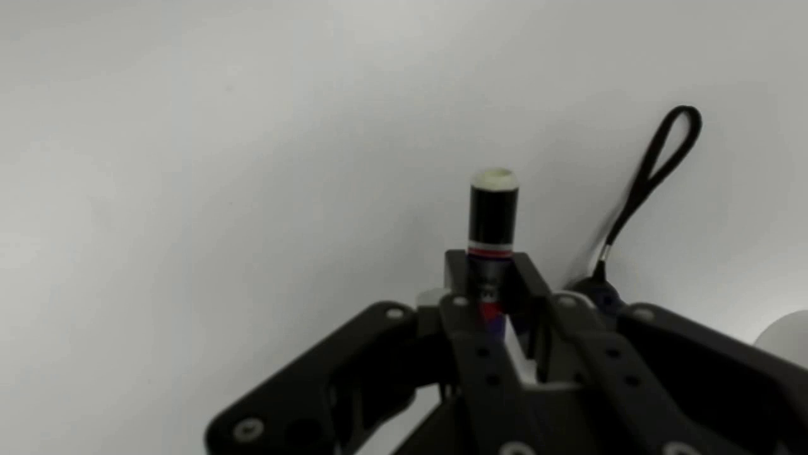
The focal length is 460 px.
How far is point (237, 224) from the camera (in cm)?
23.5
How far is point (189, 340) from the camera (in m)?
0.246
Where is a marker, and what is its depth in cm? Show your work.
Location: (495, 184)
Endpoints: (467, 249), (512, 253)
Size in pixels = √((512 - 467)² + (253 - 249)²) = 45 px
True size ≈ 1.6 cm
Distance = focal length × true size / size in pixels = 460 × 1.6 / 45 = 16.4 cm
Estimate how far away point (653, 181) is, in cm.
25.5
